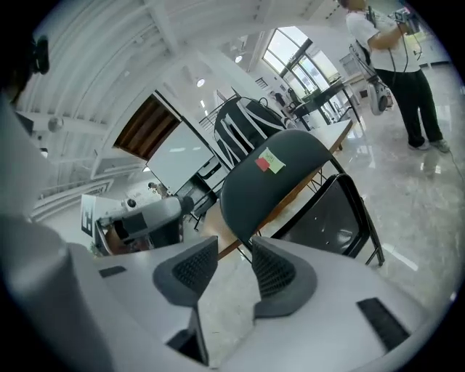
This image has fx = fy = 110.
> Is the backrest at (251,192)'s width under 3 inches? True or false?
False
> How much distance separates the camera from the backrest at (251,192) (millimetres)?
The camera is 338 millimetres from the backrest at (251,192).
